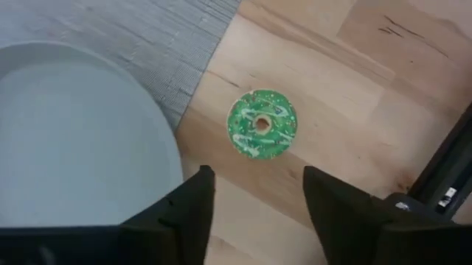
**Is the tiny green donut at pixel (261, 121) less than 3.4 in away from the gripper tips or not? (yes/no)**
Yes

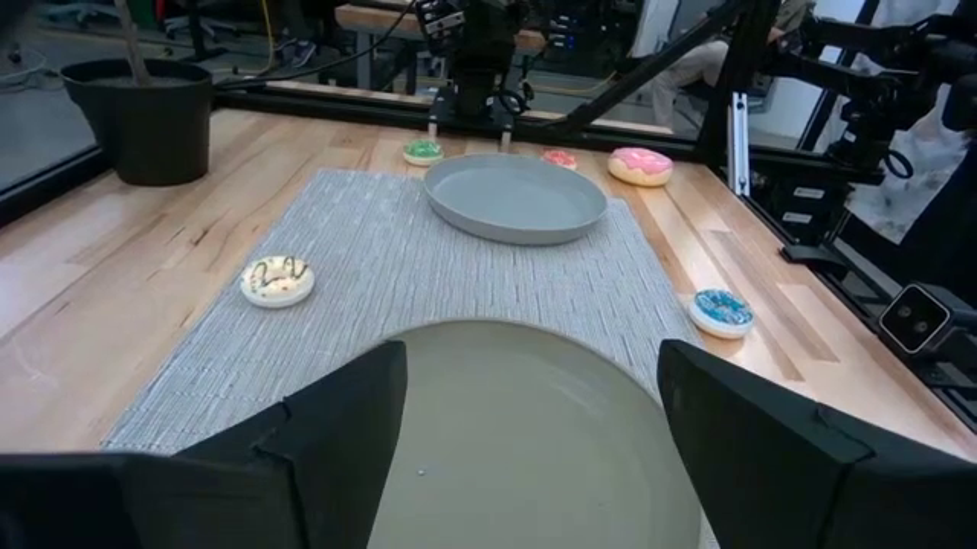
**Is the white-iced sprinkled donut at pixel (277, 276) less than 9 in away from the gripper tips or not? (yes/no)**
No

